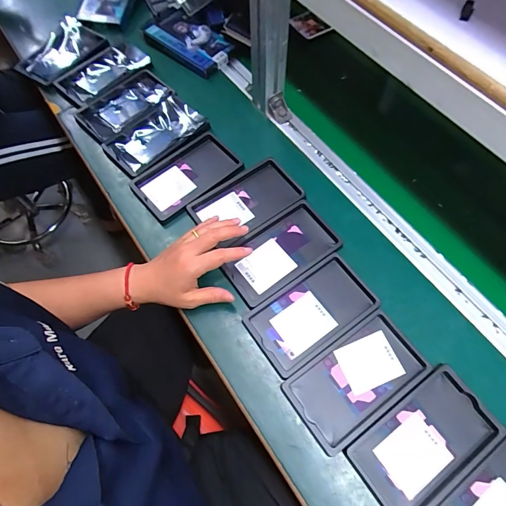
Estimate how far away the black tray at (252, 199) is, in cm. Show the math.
Edges: (196, 221), (282, 170)
True span ≈ 15.1 cm
Apparent span = sqrt((282 - 196)^2 + (221 - 170)^2) = 100 px
Focal length ≈ 350 px
Distance = focal length * true span / apparent span = 350 * 15.1 / 100 = 52.9 cm
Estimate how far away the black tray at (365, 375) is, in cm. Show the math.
Edges: (305, 425), (409, 343)
True span ≈ 15.9 cm
Apparent span = sqrt((409 - 305)^2 + (425 - 343)^2) = 132 px
Distance = focal length * true span / apparent span = 350 * 15.9 / 132 = 42.2 cm
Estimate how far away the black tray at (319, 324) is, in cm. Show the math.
Edges: (262, 350), (357, 276)
True span ≈ 15.7 cm
Apparent span = sqrt((357 - 262)^2 + (350 - 276)^2) = 120 px
Distance = focal length * true span / apparent span = 350 * 15.7 / 120 = 45.8 cm
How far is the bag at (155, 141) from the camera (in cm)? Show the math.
Edges: (116, 163), (191, 107)
True span ≈ 15.6 cm
Apparent span = sqrt((191 - 116)^2 + (163 - 107)^2) = 94 px
Distance = focal length * true span / apparent span = 350 * 15.6 / 94 = 58.1 cm
